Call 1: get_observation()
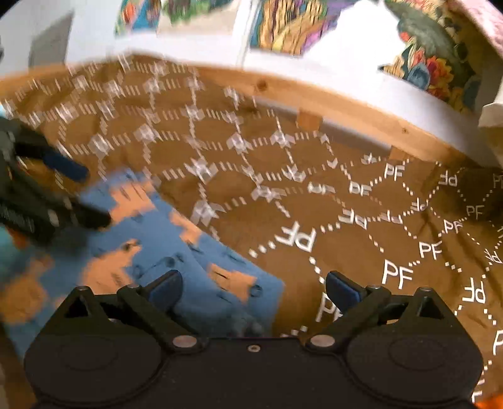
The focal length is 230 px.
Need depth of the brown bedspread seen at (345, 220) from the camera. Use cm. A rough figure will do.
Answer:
Its depth is about 23 cm.
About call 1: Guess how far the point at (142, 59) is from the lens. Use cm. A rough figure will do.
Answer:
36 cm or so.
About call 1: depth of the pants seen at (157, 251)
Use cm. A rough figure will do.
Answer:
Roughly 17 cm from the viewpoint.
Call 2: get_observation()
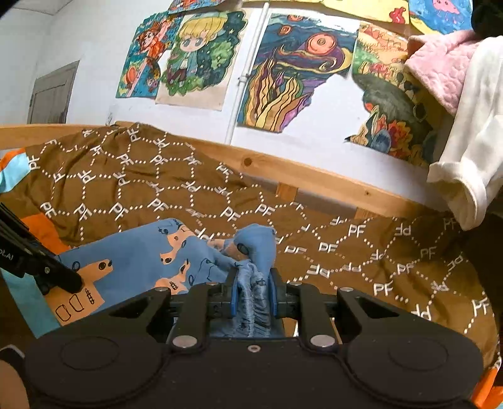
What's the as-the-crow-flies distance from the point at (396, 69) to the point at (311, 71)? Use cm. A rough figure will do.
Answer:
Roughly 23 cm.
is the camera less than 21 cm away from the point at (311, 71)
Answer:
No.
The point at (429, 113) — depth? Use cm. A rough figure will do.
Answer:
Depth: 43 cm.
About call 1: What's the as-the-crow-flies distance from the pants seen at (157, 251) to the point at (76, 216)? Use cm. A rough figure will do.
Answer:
About 7 cm.
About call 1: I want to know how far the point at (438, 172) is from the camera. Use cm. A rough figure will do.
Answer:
Somewhere near 28 cm.
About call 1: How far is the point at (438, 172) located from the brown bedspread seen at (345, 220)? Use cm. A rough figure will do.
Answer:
roughly 21 cm
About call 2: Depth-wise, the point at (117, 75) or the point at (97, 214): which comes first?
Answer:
The point at (97, 214) is closest.
